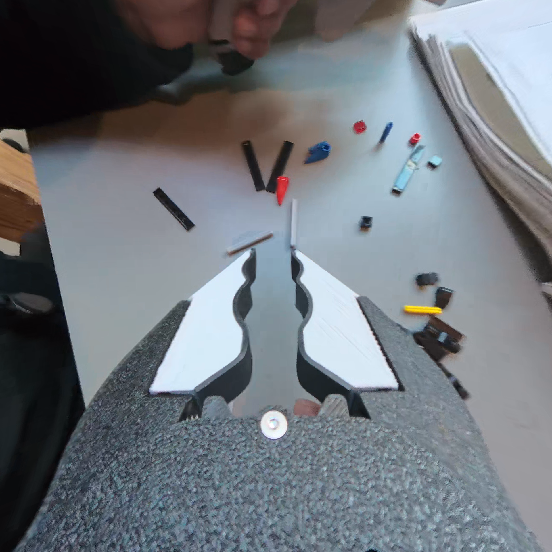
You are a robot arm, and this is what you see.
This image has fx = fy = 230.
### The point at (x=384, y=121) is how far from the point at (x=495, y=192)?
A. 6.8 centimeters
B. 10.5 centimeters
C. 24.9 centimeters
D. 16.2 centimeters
B. 10.5 centimeters

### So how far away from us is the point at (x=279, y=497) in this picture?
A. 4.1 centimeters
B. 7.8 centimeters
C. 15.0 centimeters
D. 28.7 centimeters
A. 4.1 centimeters

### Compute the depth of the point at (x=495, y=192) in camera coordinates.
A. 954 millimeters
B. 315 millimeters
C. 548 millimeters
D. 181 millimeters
D. 181 millimeters

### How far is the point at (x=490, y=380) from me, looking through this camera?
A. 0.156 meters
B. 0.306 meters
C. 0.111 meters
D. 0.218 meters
A. 0.156 meters

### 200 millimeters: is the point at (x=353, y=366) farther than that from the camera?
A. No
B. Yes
A. No

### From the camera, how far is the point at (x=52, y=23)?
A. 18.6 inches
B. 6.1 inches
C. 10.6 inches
B. 6.1 inches

